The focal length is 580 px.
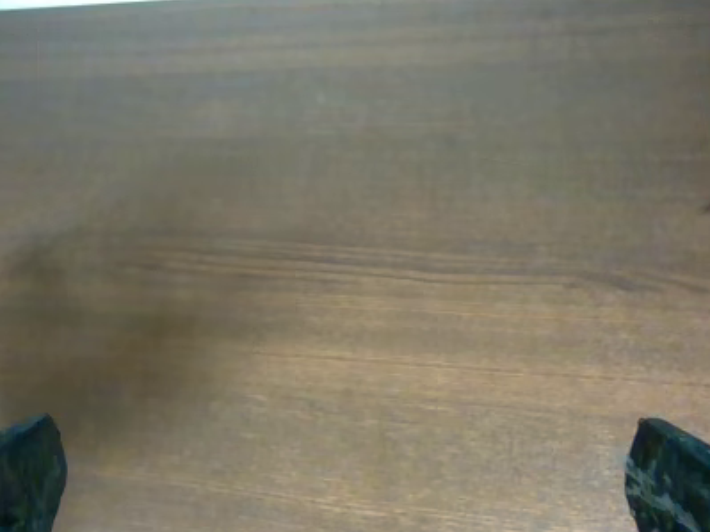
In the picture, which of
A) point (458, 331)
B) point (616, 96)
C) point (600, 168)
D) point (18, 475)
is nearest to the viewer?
point (18, 475)

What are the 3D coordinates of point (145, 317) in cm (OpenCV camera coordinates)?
(-17.9, 4.4, 49.1)

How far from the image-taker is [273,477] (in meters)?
0.409

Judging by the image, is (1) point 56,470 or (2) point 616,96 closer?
(1) point 56,470

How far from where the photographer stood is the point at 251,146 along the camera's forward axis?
1.916 ft

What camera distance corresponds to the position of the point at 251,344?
466mm

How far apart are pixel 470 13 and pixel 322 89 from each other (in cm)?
20.0

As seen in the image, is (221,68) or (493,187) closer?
(493,187)

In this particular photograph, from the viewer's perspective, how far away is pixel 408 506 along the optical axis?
389 millimetres

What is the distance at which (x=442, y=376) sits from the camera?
0.433 metres

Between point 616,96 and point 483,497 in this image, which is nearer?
point 483,497

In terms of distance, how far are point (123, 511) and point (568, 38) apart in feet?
1.994

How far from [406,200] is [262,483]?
0.871 ft

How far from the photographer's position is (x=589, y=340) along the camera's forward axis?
43.3cm

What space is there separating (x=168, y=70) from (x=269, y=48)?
0.401 feet

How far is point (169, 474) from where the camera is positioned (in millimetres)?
419

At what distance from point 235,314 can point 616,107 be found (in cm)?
40.6

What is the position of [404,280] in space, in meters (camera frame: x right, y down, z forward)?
(0.041, 0.011, 0.479)

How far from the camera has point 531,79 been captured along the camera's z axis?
58.6cm

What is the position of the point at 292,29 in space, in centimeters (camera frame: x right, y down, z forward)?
(-7.5, -28.3, 68.0)

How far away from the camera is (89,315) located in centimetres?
49.9

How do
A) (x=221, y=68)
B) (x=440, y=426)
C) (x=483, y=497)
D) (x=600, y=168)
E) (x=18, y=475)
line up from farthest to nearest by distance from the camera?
1. (x=221, y=68)
2. (x=600, y=168)
3. (x=440, y=426)
4. (x=483, y=497)
5. (x=18, y=475)

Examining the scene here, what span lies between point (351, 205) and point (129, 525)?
308 millimetres
